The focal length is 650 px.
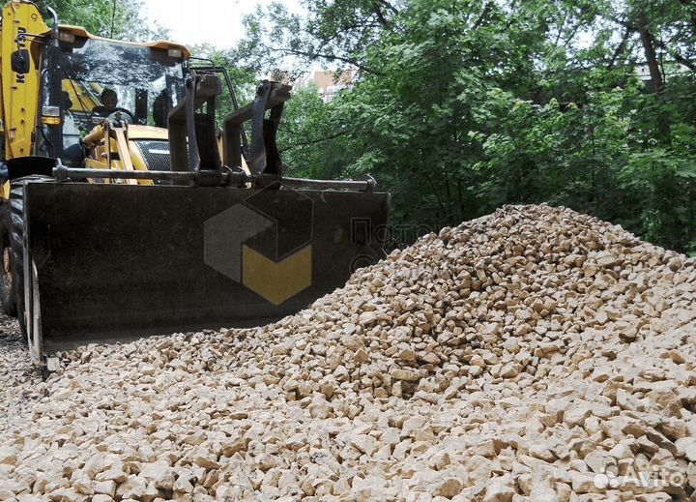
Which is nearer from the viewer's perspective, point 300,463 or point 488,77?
point 300,463

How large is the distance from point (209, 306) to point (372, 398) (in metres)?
1.83

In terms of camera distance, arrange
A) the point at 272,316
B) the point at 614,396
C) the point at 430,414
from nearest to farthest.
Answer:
the point at 614,396 < the point at 430,414 < the point at 272,316

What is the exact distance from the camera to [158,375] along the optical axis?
12.2 feet

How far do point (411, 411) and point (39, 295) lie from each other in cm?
253

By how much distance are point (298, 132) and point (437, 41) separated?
585 cm

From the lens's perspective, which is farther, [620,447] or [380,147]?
[380,147]

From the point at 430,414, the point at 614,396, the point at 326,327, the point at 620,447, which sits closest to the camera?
the point at 620,447

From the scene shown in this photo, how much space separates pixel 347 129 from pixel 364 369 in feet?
23.1

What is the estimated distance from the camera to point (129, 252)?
177 inches

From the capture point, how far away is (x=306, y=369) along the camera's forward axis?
143 inches

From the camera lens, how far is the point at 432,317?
13.2ft

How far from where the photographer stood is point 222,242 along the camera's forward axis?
479 centimetres

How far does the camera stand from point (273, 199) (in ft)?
16.4

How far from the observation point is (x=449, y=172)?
9.08 metres

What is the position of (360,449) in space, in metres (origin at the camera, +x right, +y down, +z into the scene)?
(0.05, 0.82, 2.71)

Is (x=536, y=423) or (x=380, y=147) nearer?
(x=536, y=423)

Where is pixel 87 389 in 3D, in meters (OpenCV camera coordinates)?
(-1.42, 0.75, 3.58)

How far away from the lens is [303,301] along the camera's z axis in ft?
17.0

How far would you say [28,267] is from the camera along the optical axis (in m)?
4.28

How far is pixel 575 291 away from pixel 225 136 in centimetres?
286

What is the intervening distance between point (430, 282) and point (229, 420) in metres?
1.83

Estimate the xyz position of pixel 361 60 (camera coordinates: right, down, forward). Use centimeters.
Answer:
(26, -378, 1300)
